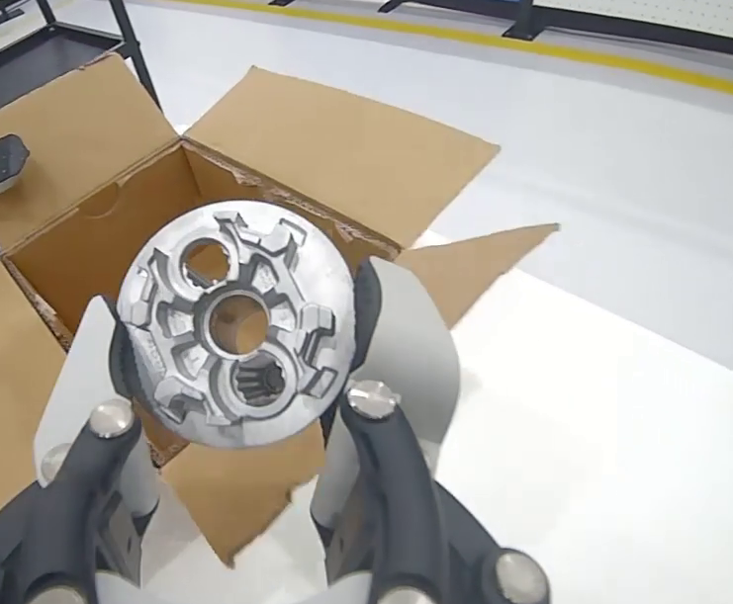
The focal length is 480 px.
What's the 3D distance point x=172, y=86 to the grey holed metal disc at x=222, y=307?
101.3 inches.
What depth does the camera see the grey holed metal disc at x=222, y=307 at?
4.2 inches.
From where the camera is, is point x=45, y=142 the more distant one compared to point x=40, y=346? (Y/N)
Y.
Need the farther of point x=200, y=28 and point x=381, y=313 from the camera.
Point x=200, y=28.
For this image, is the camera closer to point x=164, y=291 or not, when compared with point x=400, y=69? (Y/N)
Y.
